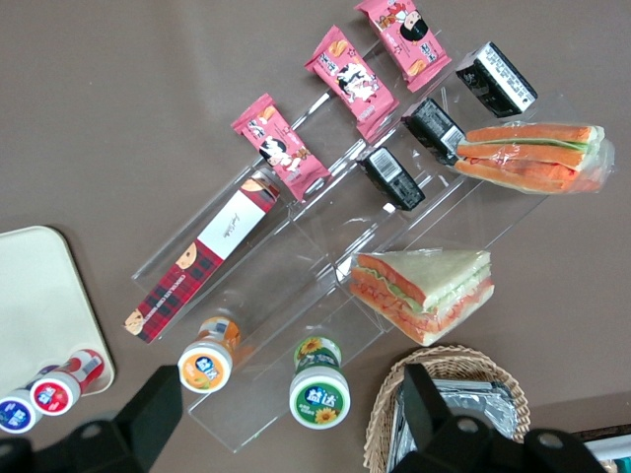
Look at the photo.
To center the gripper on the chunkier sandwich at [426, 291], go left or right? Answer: Confirmed: right.
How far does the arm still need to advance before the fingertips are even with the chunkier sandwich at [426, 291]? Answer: Looks like 14.3 centimetres.
